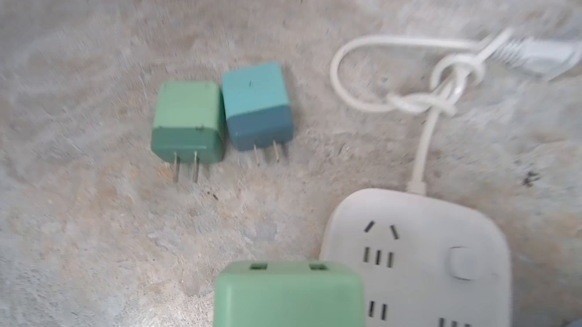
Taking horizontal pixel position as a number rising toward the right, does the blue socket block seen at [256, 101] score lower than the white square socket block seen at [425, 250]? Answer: yes
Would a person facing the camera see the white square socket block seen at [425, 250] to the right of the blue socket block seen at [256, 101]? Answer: no
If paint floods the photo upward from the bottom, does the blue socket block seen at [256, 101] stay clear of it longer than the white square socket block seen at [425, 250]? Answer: yes
